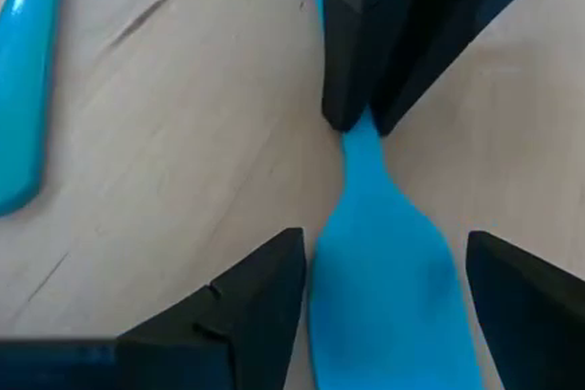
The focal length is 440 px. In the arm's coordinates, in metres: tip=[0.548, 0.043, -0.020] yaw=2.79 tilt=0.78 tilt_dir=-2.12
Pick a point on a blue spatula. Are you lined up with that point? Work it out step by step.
Blue spatula: at (393, 354)
Spot straight below the gripper: (383, 256)
Gap right in the image ≈ 0.001 m
Gap up in the image ≈ -0.024 m
Image right, in the arm's axes = (cos(yaw), sin(yaw)) = (cos(2.79), sin(2.79)) = (-0.939, 0.344)
Image up, in the arm's axes = (-sin(yaw), cos(yaw)) = (-0.344, -0.939)
Move = gap right × image right + gap up × image up = 0.001 × (-0.939, 0.344) + (-0.024) × (-0.344, -0.939) = (0.007, 0.023) m
New position = tip + move = (0.548, 0.043) + (0.007, 0.023) = (0.555, 0.066) m
Distance to move = √(0.007² + 0.023²) = 0.024 m
Lined up (within 0.02 m)? 0.024 ≥ 0.02, so no
